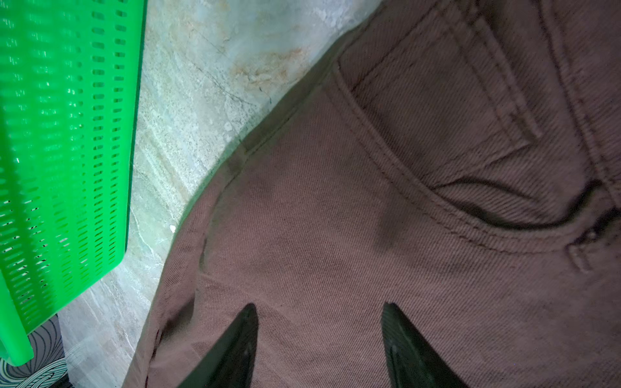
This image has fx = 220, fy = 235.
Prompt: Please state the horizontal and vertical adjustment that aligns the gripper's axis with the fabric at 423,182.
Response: right by 5.2 cm, up by 4.3 cm

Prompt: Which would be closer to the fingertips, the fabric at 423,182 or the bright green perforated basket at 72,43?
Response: fabric

